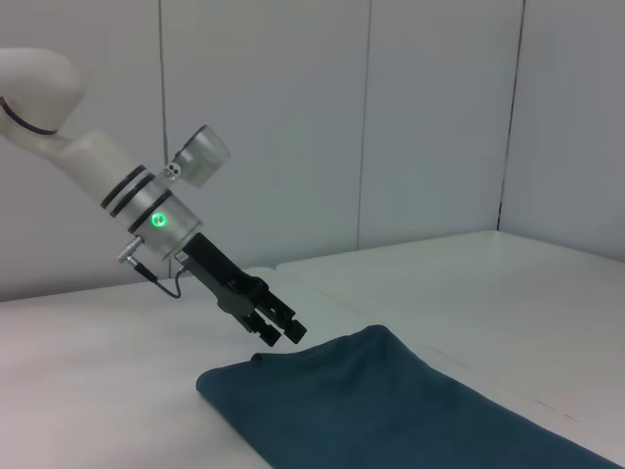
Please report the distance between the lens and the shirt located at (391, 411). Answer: around 0.579 m
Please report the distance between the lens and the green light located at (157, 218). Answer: around 0.530 m
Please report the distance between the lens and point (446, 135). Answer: around 1.194 m
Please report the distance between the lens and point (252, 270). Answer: around 1.022 m
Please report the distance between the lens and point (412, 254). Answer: around 1.156 m
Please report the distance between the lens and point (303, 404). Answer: around 0.581 m
